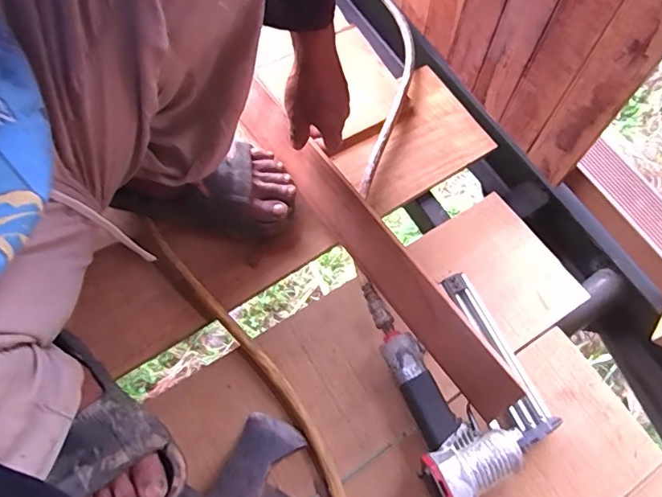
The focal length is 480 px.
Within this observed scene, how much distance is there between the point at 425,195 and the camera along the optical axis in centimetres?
68.2

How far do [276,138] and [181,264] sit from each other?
8.21 inches

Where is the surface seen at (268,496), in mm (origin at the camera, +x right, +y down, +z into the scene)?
(-64, 259, 505)

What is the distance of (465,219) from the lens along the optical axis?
2.142ft

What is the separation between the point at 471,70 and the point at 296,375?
0.510 metres

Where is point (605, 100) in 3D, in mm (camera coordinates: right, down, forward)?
(311, -168, 514)

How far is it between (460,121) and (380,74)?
0.148 m

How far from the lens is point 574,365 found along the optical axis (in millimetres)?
570

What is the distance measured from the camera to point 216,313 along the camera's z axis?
594 millimetres

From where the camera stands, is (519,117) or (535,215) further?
(535,215)

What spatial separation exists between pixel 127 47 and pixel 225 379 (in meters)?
0.375

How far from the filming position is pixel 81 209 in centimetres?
44.8

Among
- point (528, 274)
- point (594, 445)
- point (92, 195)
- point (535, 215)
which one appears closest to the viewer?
point (92, 195)

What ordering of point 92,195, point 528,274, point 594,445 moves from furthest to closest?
1. point 528,274
2. point 594,445
3. point 92,195

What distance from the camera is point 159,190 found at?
2.019 ft

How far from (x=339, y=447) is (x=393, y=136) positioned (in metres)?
0.440

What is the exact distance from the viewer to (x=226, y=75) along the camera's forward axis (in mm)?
457

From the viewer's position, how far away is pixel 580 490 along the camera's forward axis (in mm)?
516

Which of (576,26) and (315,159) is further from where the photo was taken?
(315,159)

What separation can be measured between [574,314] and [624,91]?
34.9cm

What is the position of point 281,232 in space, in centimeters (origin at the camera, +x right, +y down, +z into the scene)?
(-6.4, -2.1, 63.7)

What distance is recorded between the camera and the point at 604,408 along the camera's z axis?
548 millimetres
